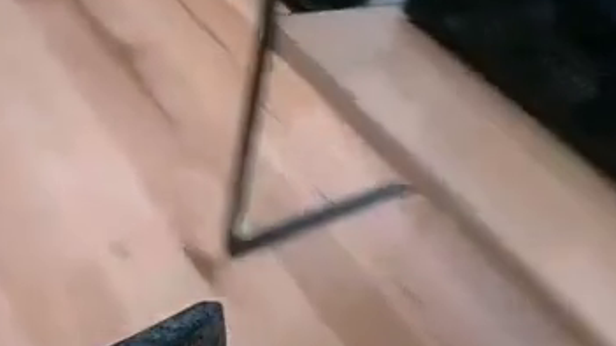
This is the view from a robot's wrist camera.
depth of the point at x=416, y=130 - 8in.
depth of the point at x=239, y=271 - 13in.
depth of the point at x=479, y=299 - 14in.
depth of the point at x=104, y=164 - 14in.
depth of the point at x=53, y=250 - 12in.
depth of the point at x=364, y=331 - 12in.
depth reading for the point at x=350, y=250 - 14in.
